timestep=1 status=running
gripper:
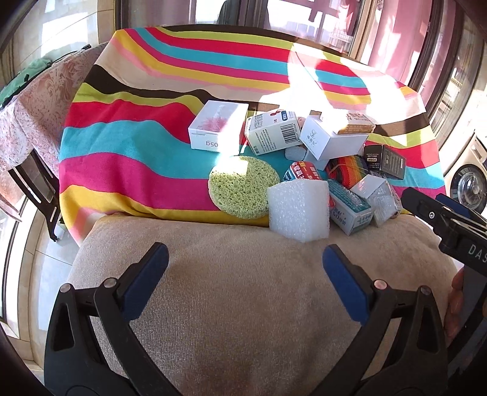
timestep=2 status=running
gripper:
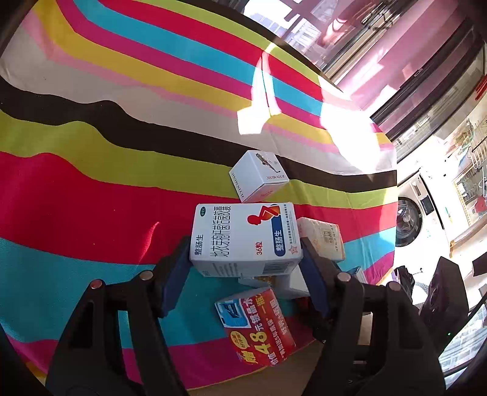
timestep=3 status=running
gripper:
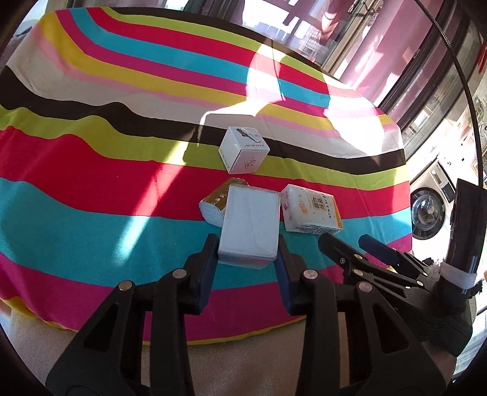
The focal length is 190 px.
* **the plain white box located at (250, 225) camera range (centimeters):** 11.1
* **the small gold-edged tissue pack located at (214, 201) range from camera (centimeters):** 15.8
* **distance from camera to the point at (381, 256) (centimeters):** 16.0
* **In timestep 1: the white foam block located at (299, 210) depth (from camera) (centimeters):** 13.2
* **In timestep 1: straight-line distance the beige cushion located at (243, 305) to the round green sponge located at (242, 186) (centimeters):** 12.1
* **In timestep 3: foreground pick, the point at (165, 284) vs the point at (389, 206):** point at (165, 284)
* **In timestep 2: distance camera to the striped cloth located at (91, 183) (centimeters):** 11.1
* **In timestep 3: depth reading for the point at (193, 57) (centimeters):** 31.6
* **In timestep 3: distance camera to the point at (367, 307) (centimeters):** 5.2
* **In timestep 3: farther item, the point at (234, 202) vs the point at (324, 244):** point at (324, 244)
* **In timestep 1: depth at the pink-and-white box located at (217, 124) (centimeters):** 22.2
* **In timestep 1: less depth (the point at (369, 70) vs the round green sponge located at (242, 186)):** round green sponge located at (242, 186)
